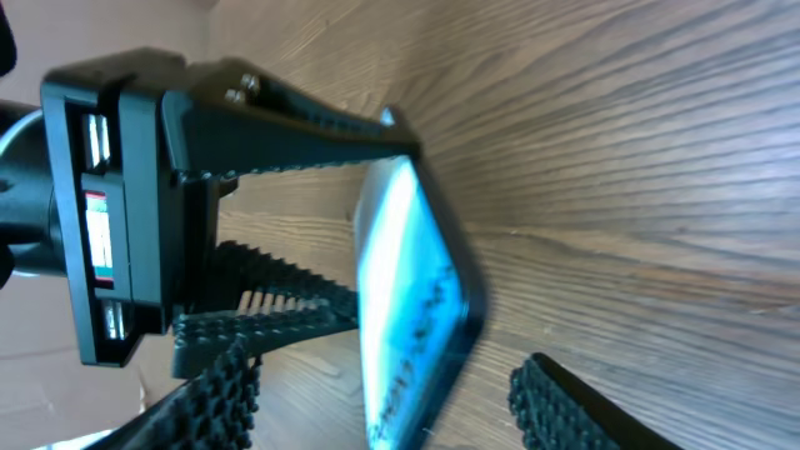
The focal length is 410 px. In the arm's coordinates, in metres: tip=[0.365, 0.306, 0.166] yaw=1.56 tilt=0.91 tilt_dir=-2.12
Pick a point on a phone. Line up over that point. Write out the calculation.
Phone: pixel (420, 280)
Where the gripper would land: (411, 366)
Gap right in the picture ≈ -0.004 m
Gap up in the picture ≈ 0.020 m
Picture right, in the arm's axes = (cos(yaw), sin(yaw)) = (cos(1.56), sin(1.56)) = (0.011, 1.000)
Picture up, in the arm's axes = (-sin(yaw), cos(yaw)) = (-1.000, 0.011)
Move = gap right × picture right + gap up × picture up = -0.004 × (0.011, 1.000) + 0.020 × (-1.000, 0.011) = (-0.020, -0.004) m
Target = tip + move = (0.365, 0.306) + (-0.020, -0.004) = (0.345, 0.302) m
Length of the move = √((-0.020)² + (-0.004)²) = 0.02040 m
Already lined up (within 0.02 m)? 0.02040 ≥ 0.02, so no
